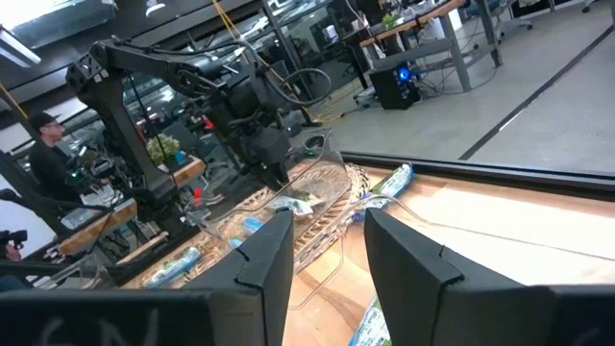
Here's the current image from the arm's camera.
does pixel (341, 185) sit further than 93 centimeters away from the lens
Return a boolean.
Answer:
False
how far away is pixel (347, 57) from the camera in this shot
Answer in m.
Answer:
Pixel (347, 57) sits about 4.844 meters away.
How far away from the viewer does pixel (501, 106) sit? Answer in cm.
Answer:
I'd say 258.5 centimeters.
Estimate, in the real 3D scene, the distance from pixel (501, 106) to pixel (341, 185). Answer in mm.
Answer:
I get 2609 millimeters.
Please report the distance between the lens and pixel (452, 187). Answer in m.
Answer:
Estimated at 0.413 meters.
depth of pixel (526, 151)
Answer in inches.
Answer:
Maybe 74.2 inches.
